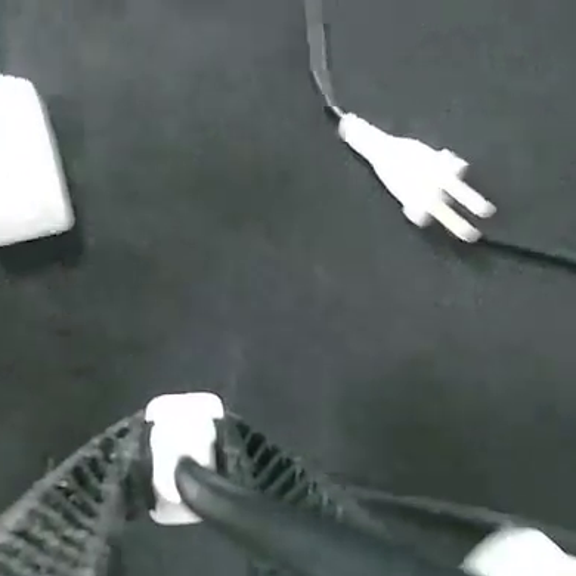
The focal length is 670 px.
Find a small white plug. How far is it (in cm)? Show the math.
Pixel: (423, 176)
Edges: (402, 207), (425, 145)
Size in pixels = √((425 - 402)² + (207 - 145)²) = 66 px
True size ≈ 2.0 cm
Depth = focal length × true size / size in pixels = 670 × 2.0 / 66 = 20.3 cm
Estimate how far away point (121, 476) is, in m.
0.11
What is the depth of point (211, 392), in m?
0.22
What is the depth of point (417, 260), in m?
0.22
